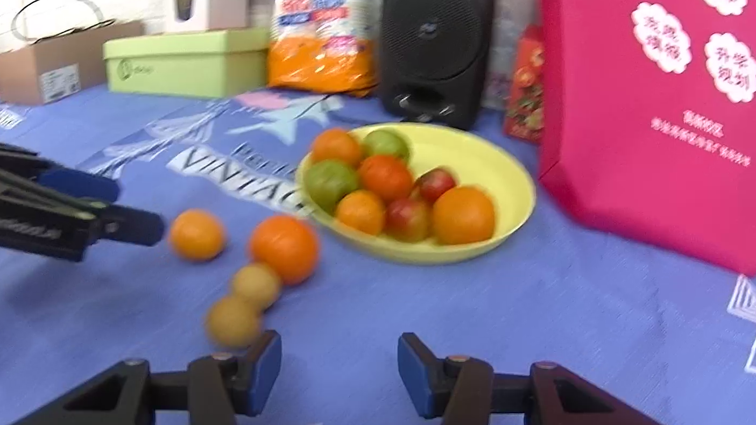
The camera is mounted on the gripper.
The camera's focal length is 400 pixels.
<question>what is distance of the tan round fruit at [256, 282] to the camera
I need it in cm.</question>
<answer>approximately 19.8 centimeters</answer>
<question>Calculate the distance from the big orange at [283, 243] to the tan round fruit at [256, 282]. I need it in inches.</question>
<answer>approximately 1.0 inches</answer>
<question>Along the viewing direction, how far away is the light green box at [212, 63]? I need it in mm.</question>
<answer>approximately 466 millimeters</answer>
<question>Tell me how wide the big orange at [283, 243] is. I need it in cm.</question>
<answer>approximately 3.9 centimeters</answer>
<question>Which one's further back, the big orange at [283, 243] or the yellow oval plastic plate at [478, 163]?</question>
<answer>the yellow oval plastic plate</answer>
